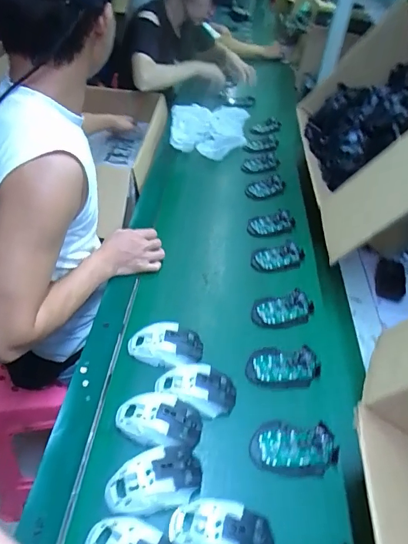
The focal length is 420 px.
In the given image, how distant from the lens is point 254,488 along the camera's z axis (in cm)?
73.2

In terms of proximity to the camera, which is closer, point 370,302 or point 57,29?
point 57,29

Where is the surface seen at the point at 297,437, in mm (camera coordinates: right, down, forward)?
(129, 228, 570)

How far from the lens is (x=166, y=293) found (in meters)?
0.78

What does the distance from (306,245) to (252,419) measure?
36.9cm

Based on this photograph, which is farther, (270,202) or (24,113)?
(270,202)

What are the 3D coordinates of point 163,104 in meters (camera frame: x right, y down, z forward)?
(-0.125, -0.521, 1.289)

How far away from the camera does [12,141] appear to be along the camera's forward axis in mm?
623

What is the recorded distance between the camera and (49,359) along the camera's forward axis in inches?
33.00

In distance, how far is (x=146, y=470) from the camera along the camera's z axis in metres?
0.51

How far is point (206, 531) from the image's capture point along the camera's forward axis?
0.46 m

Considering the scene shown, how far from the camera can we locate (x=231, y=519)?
0.47m

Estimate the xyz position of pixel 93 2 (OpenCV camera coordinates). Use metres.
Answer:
(-0.157, -0.381, 0.587)

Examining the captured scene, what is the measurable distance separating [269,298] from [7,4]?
0.61 meters

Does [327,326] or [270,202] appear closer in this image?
[327,326]

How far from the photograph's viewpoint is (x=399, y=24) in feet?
3.31

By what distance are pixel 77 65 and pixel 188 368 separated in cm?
54.6

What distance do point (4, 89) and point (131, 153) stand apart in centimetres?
73.0

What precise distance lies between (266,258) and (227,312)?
162 millimetres

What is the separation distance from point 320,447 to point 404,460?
0.339 feet

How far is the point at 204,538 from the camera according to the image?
461mm

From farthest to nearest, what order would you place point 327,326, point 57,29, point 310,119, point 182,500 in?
point 310,119, point 327,326, point 57,29, point 182,500

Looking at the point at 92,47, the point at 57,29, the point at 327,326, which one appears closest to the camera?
the point at 57,29
